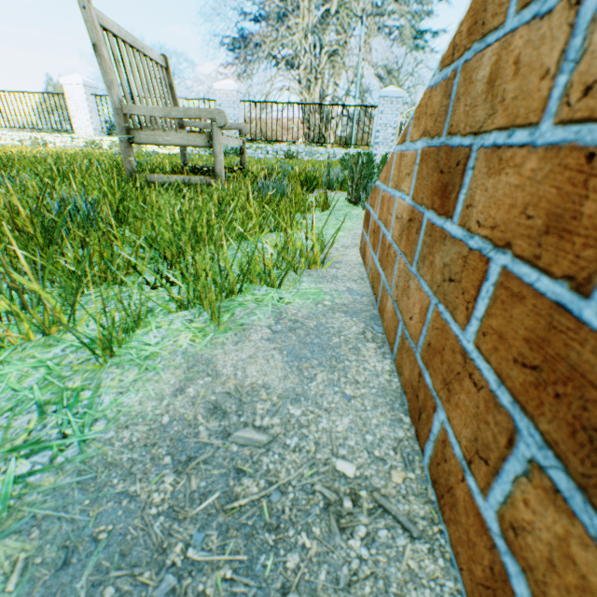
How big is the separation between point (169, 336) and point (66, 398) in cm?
26

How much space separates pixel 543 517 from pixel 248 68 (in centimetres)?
6687

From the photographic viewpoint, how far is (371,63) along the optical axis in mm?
53438

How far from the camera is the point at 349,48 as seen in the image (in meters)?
52.1

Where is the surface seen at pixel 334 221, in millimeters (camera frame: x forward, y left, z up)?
(2225, -268, 574)

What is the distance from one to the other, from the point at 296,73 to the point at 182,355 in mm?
67313

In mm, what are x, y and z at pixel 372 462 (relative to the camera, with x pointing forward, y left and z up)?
(500, -124, -274)

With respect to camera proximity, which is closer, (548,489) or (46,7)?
(548,489)

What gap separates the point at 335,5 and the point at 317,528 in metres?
68.1

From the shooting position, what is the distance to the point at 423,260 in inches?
22.4

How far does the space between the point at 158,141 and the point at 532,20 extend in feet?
9.71

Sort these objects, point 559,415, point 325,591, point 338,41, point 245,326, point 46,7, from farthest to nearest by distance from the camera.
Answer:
point 338,41
point 46,7
point 245,326
point 325,591
point 559,415

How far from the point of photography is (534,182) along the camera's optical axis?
0.28 metres

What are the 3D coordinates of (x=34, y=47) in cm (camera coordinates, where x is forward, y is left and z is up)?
(4197, 3718, 3535)

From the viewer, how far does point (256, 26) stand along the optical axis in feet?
162

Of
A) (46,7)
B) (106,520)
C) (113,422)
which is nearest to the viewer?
(106,520)

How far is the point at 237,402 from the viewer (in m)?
0.60

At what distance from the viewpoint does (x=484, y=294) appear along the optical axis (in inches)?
13.8

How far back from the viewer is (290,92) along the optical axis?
55.7m

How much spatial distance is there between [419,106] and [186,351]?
79cm

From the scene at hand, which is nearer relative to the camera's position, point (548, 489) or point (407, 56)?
point (548, 489)

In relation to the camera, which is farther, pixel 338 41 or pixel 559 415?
pixel 338 41

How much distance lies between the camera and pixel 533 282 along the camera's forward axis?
0.27 metres
